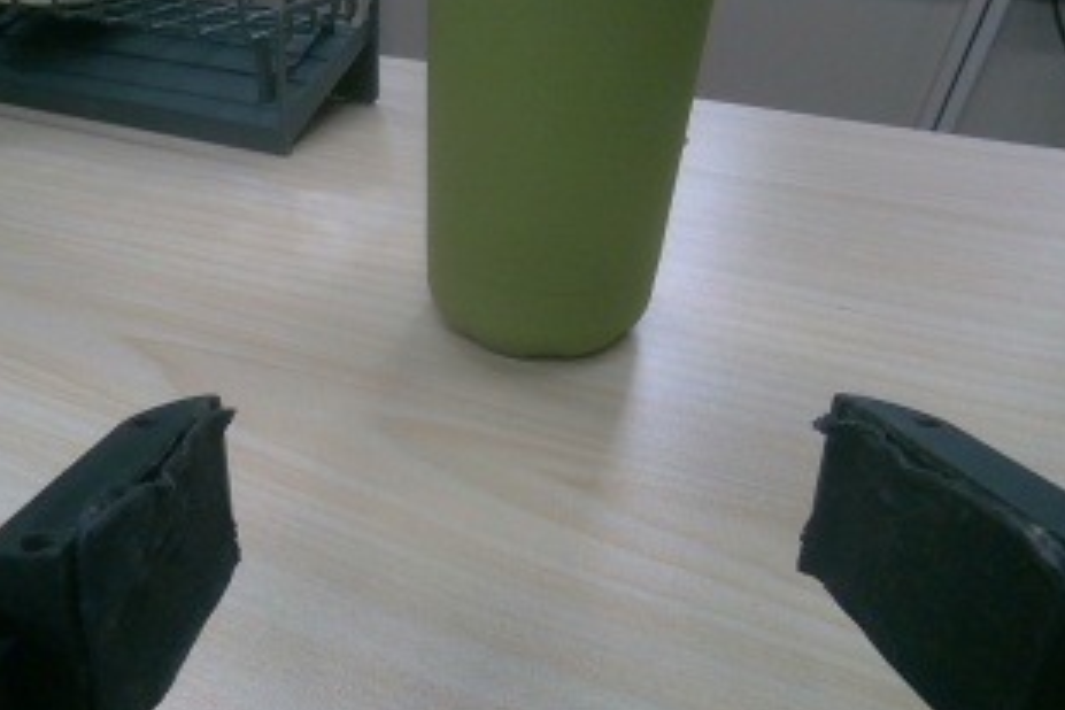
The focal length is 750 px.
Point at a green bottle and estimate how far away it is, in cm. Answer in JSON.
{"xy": [566, 46], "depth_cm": 16.8}
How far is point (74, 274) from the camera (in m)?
0.255
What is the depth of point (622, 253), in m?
0.204
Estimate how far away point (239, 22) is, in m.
0.386
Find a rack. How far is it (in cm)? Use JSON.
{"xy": [201, 53], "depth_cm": 38.4}
